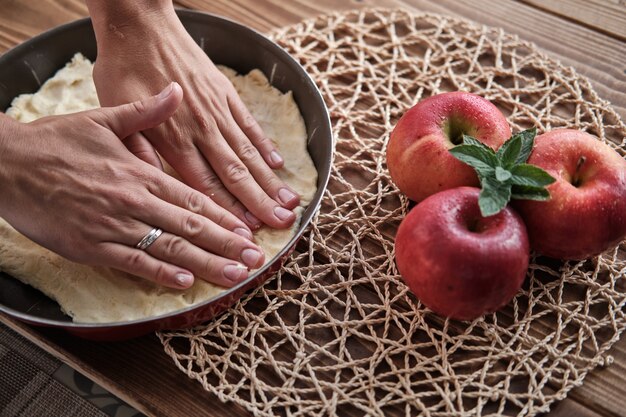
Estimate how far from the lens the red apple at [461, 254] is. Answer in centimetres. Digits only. 49.8
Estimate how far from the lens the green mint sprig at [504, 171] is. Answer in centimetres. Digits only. 52.3
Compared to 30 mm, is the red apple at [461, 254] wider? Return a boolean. true
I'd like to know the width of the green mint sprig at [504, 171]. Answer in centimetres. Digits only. 5.4
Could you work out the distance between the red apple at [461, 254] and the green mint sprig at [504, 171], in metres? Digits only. 0.060
